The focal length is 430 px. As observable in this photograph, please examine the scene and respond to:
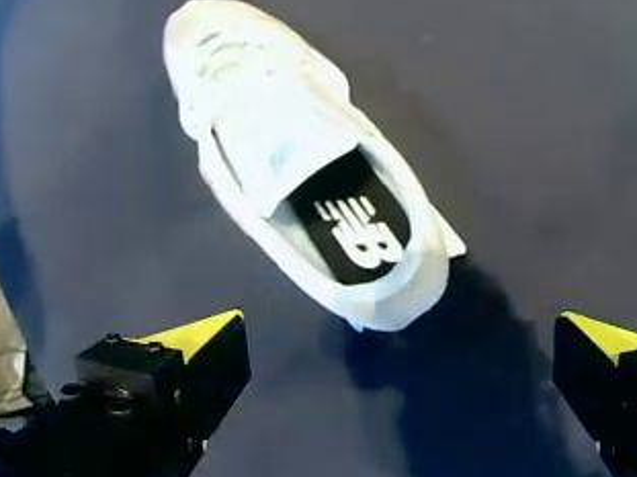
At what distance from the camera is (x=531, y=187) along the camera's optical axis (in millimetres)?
276

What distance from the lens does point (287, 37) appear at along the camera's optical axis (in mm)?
280

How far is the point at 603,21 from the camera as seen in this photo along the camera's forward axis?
264mm

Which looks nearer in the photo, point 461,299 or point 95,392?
point 95,392

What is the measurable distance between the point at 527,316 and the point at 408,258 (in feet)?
0.467

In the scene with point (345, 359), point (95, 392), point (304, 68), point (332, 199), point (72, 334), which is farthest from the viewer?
point (72, 334)

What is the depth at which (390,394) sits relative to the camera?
292 millimetres

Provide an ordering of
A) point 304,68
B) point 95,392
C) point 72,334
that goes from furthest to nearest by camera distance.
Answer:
point 72,334 > point 304,68 > point 95,392

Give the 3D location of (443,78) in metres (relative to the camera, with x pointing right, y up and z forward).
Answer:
(0.092, 0.119, 0.295)

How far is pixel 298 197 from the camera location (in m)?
0.274

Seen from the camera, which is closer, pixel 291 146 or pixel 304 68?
pixel 291 146

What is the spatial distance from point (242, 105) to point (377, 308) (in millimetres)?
128

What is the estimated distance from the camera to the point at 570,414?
0.258 meters

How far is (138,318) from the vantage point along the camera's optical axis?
0.343 metres

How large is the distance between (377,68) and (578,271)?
21.4 centimetres

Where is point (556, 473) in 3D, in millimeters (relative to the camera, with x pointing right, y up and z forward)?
(165, -189, 257)

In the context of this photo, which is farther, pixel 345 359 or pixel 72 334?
pixel 72 334

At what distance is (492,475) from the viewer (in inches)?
10.60

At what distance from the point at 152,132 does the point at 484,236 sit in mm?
286

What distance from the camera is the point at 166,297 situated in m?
0.338

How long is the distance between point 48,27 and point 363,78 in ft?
1.357

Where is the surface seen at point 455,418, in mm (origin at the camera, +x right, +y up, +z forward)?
(91, -133, 279)

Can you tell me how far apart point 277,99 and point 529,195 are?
0.185m
